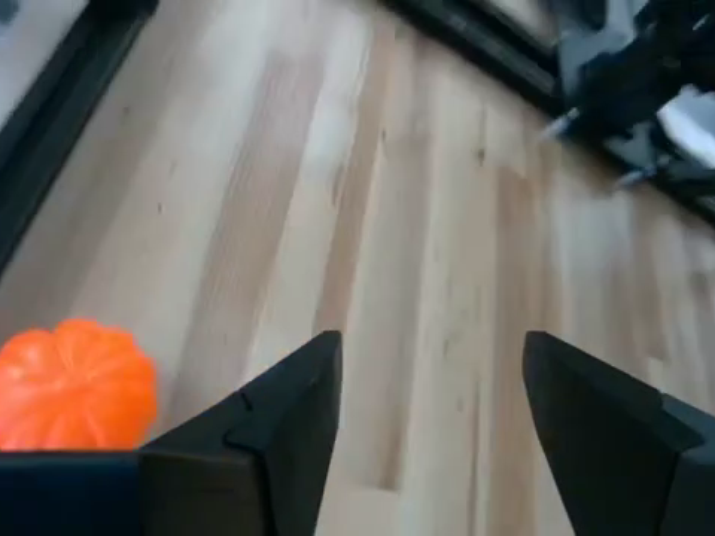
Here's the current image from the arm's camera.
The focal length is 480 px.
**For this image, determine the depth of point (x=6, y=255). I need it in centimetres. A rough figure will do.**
~18 centimetres.

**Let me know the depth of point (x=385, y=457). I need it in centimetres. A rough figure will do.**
~23 centimetres.

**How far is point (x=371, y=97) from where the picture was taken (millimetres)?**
~317 millimetres.

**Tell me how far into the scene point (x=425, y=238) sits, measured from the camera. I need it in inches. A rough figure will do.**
~12 inches.

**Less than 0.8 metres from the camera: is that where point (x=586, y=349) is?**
Yes.

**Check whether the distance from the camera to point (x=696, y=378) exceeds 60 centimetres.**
No.

